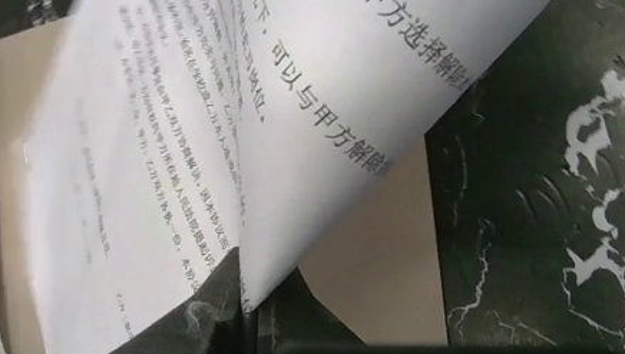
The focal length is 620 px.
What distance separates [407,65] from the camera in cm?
8.4

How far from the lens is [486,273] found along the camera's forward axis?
0.882ft

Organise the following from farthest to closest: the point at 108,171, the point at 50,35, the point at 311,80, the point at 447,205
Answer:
the point at 50,35
the point at 447,205
the point at 108,171
the point at 311,80

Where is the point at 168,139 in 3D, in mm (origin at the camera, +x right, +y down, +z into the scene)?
(-39, -10, 168)

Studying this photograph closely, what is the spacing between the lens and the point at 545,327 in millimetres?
260

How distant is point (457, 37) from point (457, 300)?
209mm

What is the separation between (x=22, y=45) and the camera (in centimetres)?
37.4

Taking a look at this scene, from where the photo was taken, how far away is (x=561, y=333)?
0.26 m

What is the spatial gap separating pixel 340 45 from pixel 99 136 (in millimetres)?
143

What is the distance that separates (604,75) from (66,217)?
21.5 centimetres

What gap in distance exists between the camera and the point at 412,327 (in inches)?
11.01

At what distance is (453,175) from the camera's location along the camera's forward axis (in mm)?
274

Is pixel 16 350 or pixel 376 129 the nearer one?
pixel 376 129

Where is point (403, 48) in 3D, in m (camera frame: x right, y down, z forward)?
(0.012, -0.017, 0.082)

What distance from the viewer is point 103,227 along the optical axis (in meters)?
0.20

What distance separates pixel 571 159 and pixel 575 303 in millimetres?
58

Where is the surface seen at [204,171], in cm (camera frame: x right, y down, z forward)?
(-2.7, -0.1, 15.4)

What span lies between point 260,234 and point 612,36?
20.8 cm

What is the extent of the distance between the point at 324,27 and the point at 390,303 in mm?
218

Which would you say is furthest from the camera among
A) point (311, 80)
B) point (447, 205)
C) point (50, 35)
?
point (50, 35)

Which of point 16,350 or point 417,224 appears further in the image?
point 16,350

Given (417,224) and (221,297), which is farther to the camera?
(417,224)

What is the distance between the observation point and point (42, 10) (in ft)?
1.22
